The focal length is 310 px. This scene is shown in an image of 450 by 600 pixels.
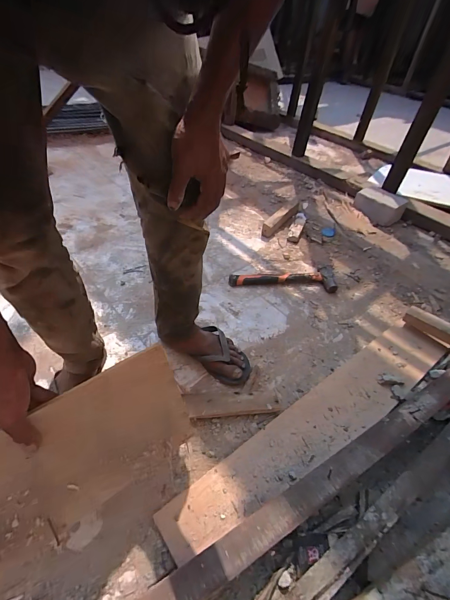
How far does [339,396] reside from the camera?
744mm

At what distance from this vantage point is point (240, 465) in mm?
610

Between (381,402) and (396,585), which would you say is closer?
(396,585)

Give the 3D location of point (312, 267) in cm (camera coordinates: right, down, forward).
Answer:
(31.6, -11.7, 110.3)

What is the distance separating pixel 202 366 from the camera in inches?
30.69

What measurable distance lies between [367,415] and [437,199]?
1142 millimetres

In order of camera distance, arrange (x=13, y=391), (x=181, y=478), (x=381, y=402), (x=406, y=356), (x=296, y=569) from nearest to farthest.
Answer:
(x=13, y=391)
(x=296, y=569)
(x=181, y=478)
(x=381, y=402)
(x=406, y=356)

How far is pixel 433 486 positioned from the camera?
2.134 ft

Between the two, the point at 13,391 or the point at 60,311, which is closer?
the point at 13,391

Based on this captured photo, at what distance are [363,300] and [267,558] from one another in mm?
769

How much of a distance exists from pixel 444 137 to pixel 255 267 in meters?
2.01

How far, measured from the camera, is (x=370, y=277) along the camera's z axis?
3.560 feet

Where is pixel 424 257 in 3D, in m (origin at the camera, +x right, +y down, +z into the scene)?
(0.772, -0.164, 1.184)

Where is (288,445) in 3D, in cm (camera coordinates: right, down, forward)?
(13.3, 30.6, 64.4)

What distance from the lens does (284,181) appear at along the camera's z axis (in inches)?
63.21

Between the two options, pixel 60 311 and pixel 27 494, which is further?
pixel 60 311

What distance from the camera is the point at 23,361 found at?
413 millimetres

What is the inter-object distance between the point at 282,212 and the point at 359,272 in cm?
40.4

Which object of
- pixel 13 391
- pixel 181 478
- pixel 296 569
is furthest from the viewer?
pixel 181 478

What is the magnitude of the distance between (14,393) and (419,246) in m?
1.36

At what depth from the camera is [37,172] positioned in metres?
0.38

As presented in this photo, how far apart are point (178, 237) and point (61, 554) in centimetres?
56.1

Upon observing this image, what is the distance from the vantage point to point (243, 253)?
115.9 centimetres
